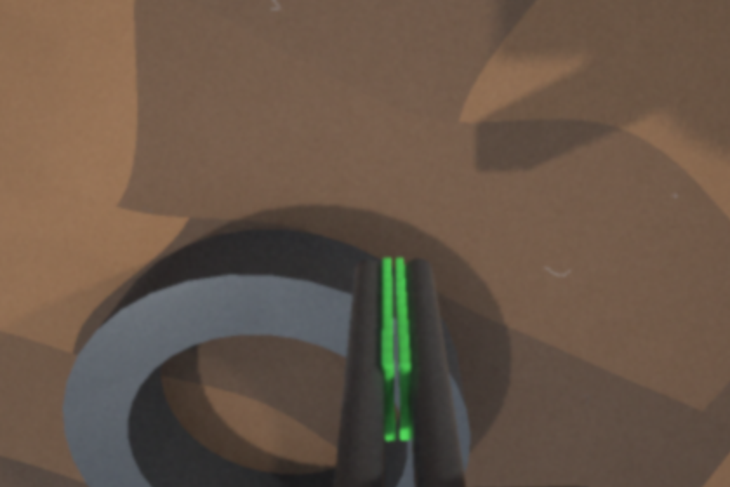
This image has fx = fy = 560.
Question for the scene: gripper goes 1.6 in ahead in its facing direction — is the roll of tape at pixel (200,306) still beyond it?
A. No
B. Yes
A. No
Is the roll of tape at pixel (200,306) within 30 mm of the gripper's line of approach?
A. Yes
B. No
B. No
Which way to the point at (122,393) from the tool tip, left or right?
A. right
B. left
B. left
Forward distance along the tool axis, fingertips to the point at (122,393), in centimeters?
2.2 cm.
